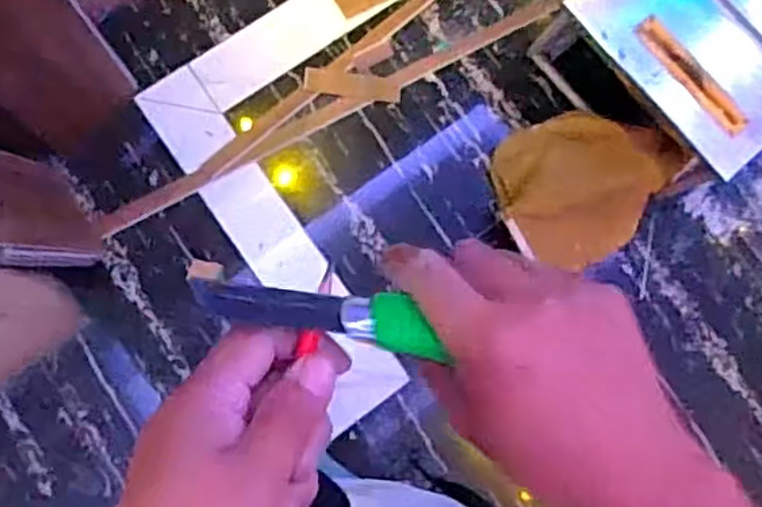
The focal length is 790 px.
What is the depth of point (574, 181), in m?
1.434
